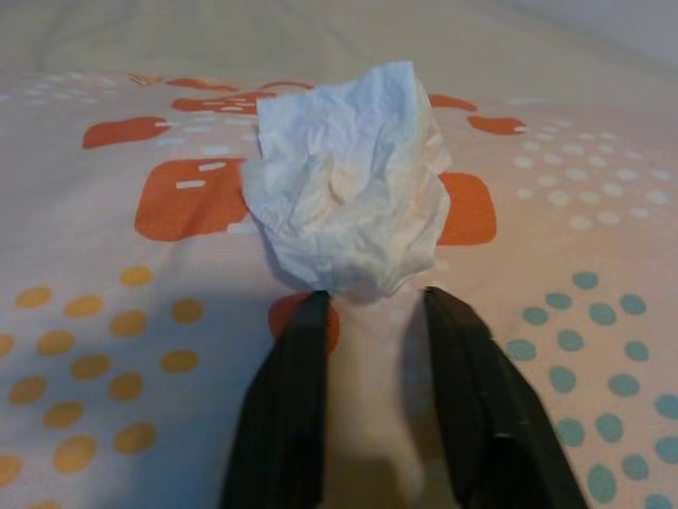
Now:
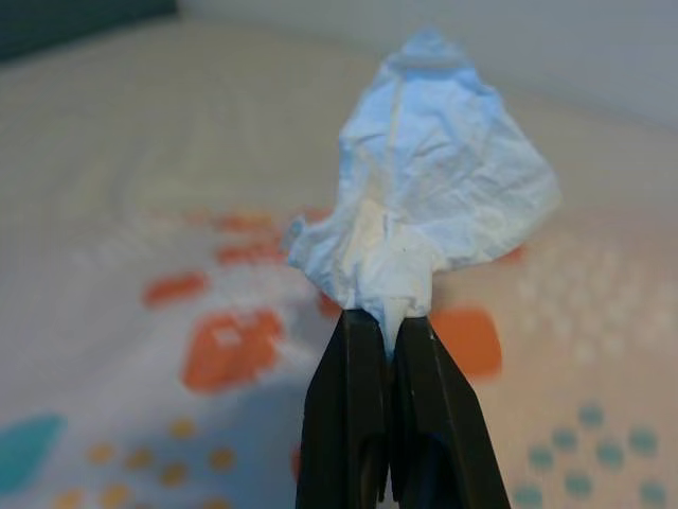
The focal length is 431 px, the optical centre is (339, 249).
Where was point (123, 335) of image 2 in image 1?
[59, 178]
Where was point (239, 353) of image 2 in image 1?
[204, 199]
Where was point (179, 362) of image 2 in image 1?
[130, 207]
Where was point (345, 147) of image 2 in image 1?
moved
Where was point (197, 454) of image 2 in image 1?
[153, 302]
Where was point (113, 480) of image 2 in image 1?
[50, 327]
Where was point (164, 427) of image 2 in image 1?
[112, 274]
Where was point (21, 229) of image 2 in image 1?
out of view
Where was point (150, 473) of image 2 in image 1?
[96, 320]
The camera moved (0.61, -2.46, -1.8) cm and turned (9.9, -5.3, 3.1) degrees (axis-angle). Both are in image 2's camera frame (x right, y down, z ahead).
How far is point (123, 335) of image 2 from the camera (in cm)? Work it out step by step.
Same point in image 1: (59, 178)
Lens distortion: small
Without the rotation = (59, 178) rotated by (-9.9, 5.3, -3.1) degrees = (114, 268)
Disparity in y = 268 - 335 = -67 px
Pixels from centre = 268 - 249 = 19 px
Depth = (focal length · move down - pixels from centre · move ahead) / disparity = (431 · (-2.46) - 19 · (-1.8)) / (-67) = (-1060.26 - (-34.2)) / (-67) = -1026.06 / (-67) = 15.3 cm
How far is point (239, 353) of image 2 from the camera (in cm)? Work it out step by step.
Same point in image 1: (204, 199)
Lens distortion: small
Without the rotation = (204, 199) rotated by (-9.9, 5.3, -3.1) degrees = (247, 280)
Disparity in y = 280 - 353 = -73 px
Pixels from centre = 280 - 249 = 31 px
Depth = (focal length · move down - pixels from centre · move ahead) / disparity = (431 · (-2.46) - 31 · (-1.8)) / (-73) = (-1060.26 - (-55.8)) / (-73) = -1004.46 / (-73) = 13.8 cm
